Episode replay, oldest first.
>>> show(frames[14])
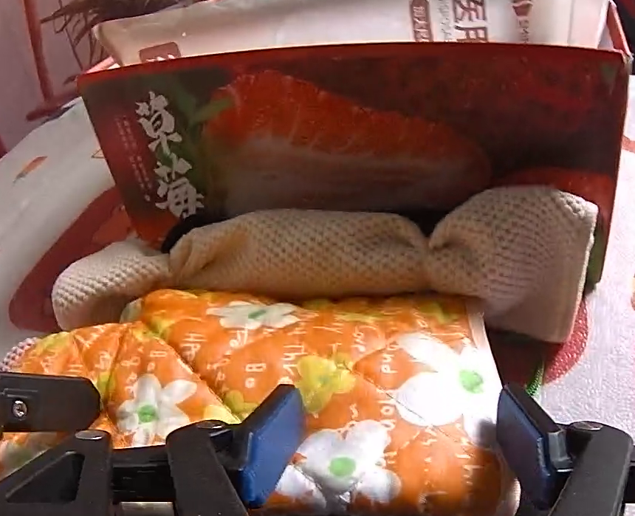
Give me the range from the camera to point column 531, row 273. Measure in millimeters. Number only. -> 207
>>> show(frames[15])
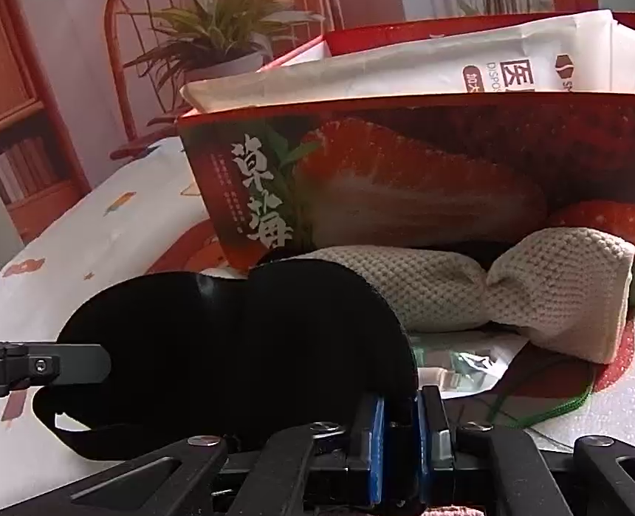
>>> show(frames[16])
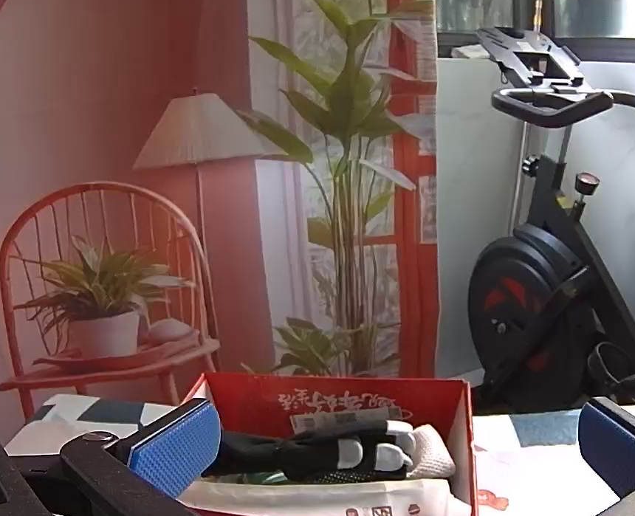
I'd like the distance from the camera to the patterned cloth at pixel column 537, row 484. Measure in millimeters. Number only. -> 560
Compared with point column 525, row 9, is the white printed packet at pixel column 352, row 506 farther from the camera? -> No
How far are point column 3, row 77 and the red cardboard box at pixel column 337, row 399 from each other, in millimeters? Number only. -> 773
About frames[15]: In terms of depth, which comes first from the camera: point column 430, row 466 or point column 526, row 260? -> point column 430, row 466
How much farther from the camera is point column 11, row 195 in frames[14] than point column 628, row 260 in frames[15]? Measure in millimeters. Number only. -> 295
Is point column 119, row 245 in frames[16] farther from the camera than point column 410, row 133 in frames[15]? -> Yes
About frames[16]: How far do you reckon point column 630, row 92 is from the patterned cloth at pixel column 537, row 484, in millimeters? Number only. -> 1064
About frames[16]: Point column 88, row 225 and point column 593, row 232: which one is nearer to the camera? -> point column 88, row 225
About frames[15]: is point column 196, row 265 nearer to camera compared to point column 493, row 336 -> No
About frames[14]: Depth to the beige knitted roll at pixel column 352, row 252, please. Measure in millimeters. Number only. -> 234
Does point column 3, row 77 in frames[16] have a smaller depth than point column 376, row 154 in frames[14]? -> No
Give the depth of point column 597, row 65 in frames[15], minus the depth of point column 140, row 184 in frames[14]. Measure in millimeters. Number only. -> -115
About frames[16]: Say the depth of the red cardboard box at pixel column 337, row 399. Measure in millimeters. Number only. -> 608
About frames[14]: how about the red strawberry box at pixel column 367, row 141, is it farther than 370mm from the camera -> No
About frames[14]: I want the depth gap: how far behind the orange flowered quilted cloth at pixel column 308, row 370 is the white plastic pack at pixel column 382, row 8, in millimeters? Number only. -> 84
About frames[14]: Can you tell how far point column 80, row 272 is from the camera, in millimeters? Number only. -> 272
